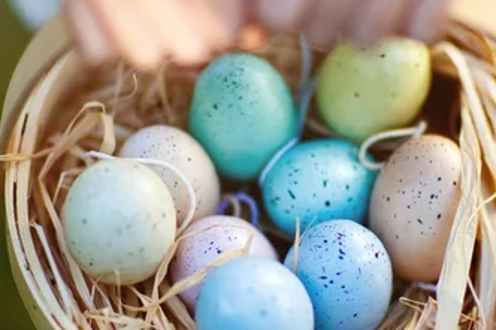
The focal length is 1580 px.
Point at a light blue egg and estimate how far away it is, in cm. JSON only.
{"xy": [242, 114], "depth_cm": 66.1}
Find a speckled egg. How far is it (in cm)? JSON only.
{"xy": [417, 205], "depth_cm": 64.3}
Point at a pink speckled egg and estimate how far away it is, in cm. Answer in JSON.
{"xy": [214, 247], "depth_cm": 63.5}
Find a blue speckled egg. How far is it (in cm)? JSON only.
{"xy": [344, 279], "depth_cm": 62.6}
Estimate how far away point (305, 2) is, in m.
0.529
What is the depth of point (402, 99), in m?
0.671
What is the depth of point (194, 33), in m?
0.526
